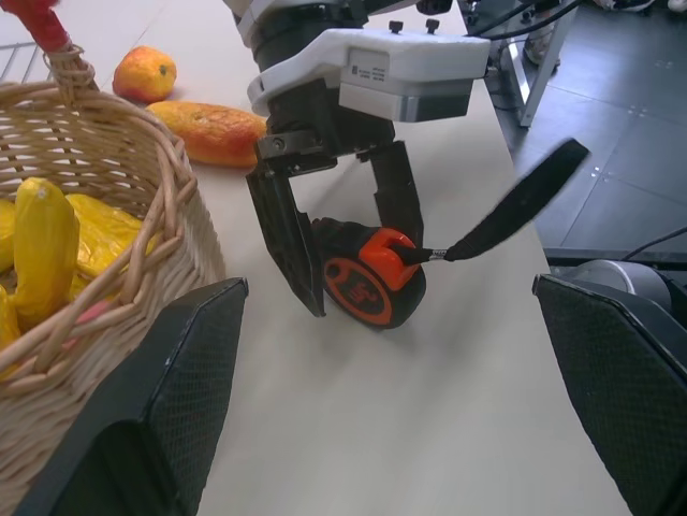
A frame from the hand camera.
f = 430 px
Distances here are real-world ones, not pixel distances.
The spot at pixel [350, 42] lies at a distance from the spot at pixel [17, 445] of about 197mm.
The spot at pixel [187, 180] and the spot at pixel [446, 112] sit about 117mm from each other.
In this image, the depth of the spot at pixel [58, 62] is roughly 217mm.
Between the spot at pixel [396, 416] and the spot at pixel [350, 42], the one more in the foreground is the spot at pixel [350, 42].
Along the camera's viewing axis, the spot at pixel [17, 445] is 166mm out.
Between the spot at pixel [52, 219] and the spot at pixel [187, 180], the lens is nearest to the spot at pixel [52, 219].
